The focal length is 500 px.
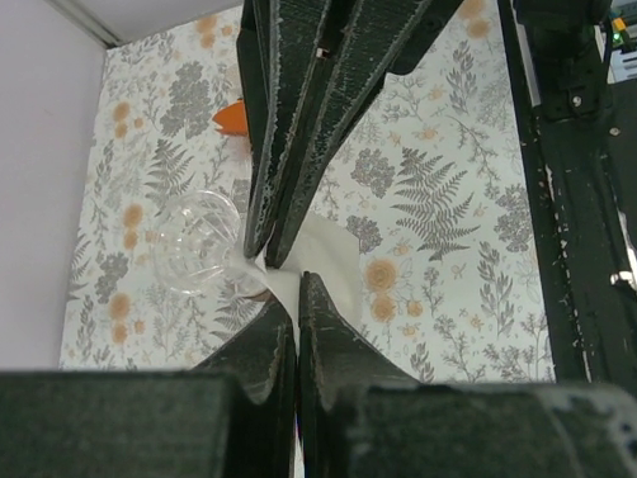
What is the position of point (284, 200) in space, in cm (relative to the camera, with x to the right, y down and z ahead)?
(-0.9, -1.0, 13.1)

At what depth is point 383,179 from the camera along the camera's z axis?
0.648 m

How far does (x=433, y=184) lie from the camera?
0.621m

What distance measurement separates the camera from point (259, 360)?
0.084 metres

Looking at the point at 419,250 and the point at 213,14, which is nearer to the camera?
the point at 419,250

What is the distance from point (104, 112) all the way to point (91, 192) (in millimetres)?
159

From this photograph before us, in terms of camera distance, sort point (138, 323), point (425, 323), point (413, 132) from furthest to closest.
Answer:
point (138, 323) → point (413, 132) → point (425, 323)

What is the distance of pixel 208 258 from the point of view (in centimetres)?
51.1

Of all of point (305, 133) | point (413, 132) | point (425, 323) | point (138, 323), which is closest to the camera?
point (305, 133)

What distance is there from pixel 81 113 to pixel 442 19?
2.944ft

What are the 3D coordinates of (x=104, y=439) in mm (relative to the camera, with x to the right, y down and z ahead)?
(-13, 13, 31)

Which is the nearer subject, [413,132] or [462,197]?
[462,197]

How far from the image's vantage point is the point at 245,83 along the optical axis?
15.9cm

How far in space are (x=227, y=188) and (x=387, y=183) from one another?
9.66 inches

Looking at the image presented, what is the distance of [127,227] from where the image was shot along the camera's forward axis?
2.617 feet

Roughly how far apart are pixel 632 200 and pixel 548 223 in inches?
3.32

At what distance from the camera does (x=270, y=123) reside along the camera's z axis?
0.123m

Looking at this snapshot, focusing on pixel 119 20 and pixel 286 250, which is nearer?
pixel 286 250

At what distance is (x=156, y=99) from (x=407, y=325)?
22.97 inches

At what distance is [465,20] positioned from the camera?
66.4 cm

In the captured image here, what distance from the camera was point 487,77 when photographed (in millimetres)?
631

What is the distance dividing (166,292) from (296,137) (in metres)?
0.656

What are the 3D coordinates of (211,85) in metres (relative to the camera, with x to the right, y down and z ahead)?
(-0.178, -0.255, 0.812)
